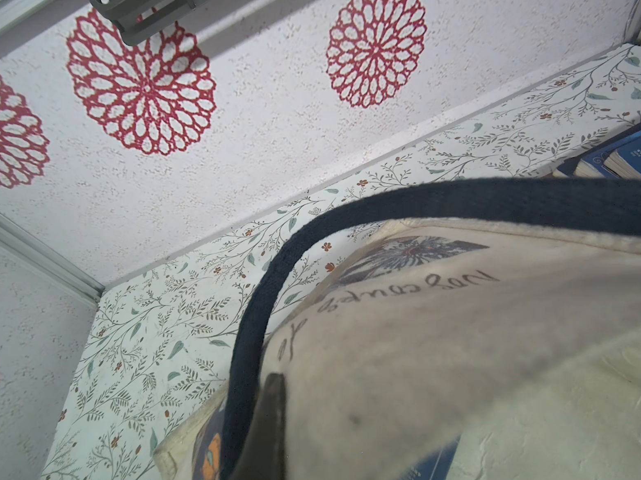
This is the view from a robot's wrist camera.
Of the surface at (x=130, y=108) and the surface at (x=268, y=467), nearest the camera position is the surface at (x=268, y=467).
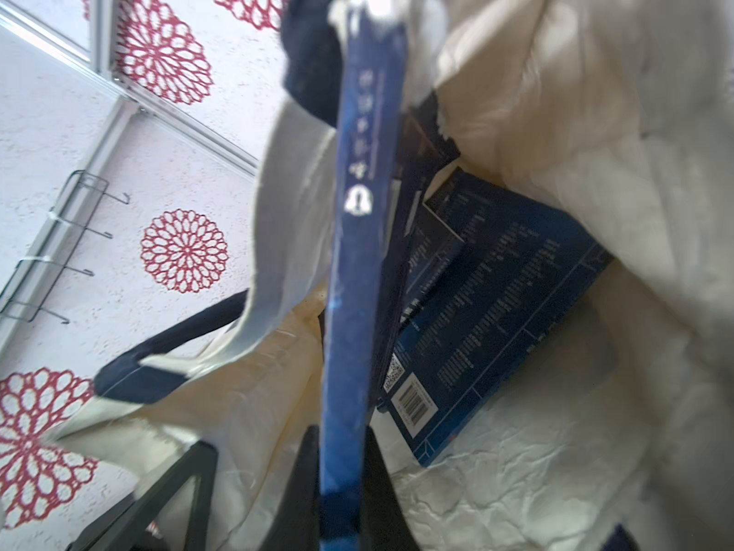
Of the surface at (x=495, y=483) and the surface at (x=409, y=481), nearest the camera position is the surface at (x=495, y=483).
